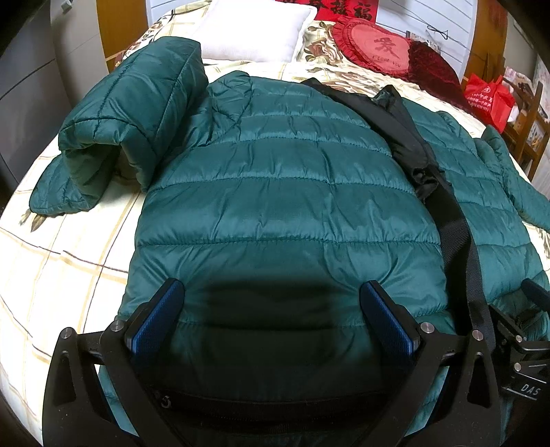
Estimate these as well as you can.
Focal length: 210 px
Q1. How far does the spot at pixel column 163, row 83 lie from the point of view of this shot? (Unit: cm)
A1. about 11.2 cm

Q2. What's the range from the camera to the dark green quilted puffer jacket at column 282, row 206? (Unit: cm)
A2. about 12.3 cm

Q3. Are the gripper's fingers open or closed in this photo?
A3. They are open

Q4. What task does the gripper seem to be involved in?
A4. It seems to be folding or arranging a padded jacket laid out on a bed.

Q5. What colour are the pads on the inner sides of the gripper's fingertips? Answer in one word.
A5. Blue

Q6. what is distance of the spot at pixel column 336, row 162 to the camera
(Unit: cm)
A6. about 15.1 cm

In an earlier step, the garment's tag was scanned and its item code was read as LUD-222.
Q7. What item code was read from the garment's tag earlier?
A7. LUD-222

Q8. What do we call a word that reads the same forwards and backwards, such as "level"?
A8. A word that reads the same in both directions is called a palindrome.

Q9. The spot at pixel column 167, row 251 — depth? (Unit: cm)
A9. about 10.6 cm

